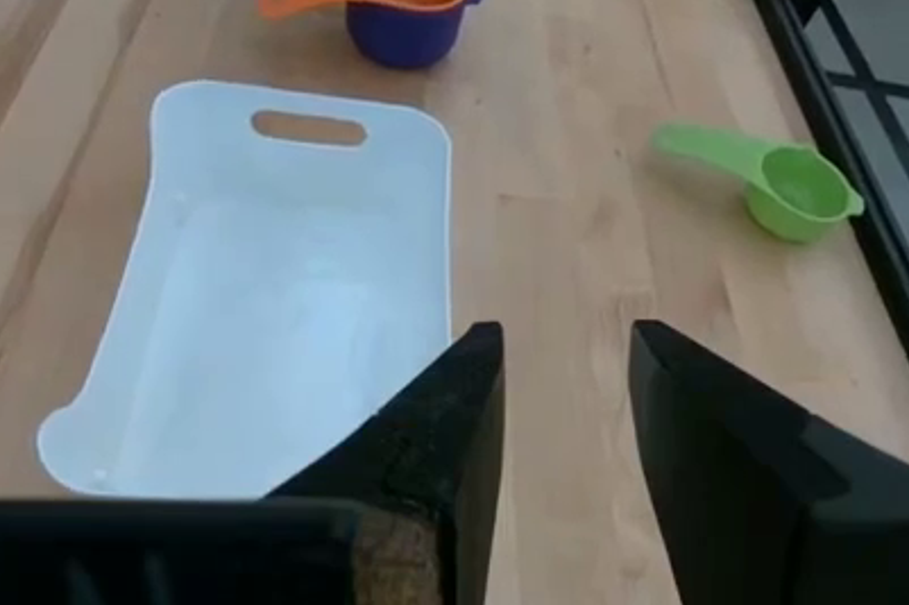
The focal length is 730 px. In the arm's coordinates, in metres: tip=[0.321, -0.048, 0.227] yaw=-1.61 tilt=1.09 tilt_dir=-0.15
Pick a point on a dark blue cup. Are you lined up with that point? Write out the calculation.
Dark blue cup: pixel (395, 35)
Going straight down, the gripper lands: below the picture
Gap right in the picture ≈ -0.035 m
Gap up in the picture ≈ 0.346 m
Picture right, in the arm's axes = (cos(yaw), sin(yaw)) = (cos(-1.61), sin(-1.61)) = (-0.039, -0.999)
Picture up, in the arm's axes = (-sin(yaw), cos(yaw)) = (0.999, -0.039)
Move = gap right × picture right + gap up × picture up = -0.035 × (-0.039, -0.999) + 0.346 × (0.999, -0.039) = (0.347, 0.021) m
New position = tip + move = (0.321, -0.048) + (0.347, 0.021) = (0.668, -0.027) m
Length of the move = √(0.347² + 0.021²) = 0.348 m
Lined up (within 0.02 m)? 0.348 ≥ 0.02, so no
